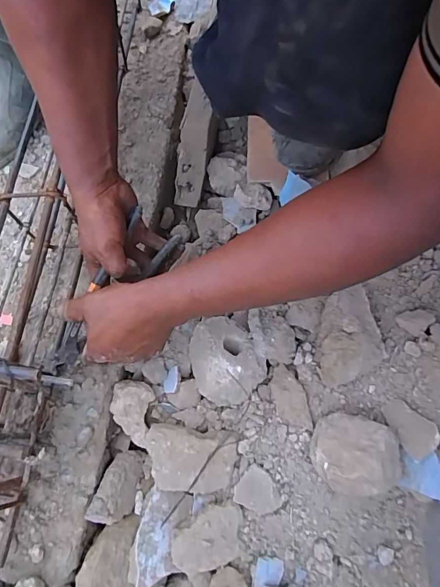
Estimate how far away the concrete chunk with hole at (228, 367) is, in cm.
48.4
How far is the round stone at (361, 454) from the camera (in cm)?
39.2
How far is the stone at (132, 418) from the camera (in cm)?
49.8
